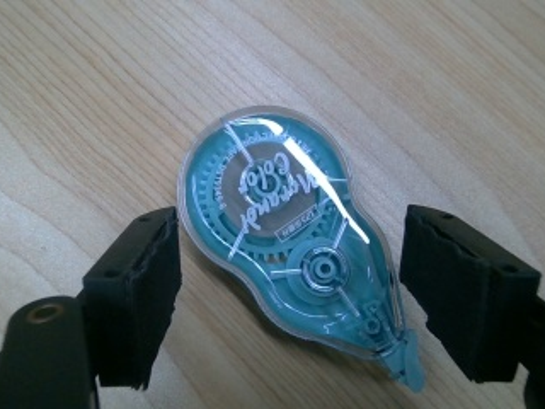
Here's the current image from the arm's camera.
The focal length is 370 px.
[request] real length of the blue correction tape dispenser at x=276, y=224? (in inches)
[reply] 3.0 inches.
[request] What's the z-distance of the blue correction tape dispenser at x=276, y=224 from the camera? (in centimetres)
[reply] 10.8 centimetres.
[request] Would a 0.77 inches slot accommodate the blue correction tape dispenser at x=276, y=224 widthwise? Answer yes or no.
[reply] No.
